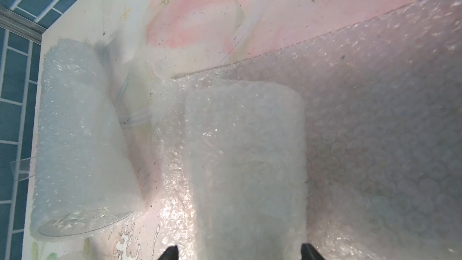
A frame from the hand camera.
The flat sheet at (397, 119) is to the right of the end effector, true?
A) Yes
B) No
A
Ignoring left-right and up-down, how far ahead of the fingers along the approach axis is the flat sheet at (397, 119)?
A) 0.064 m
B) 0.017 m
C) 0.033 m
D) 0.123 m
A
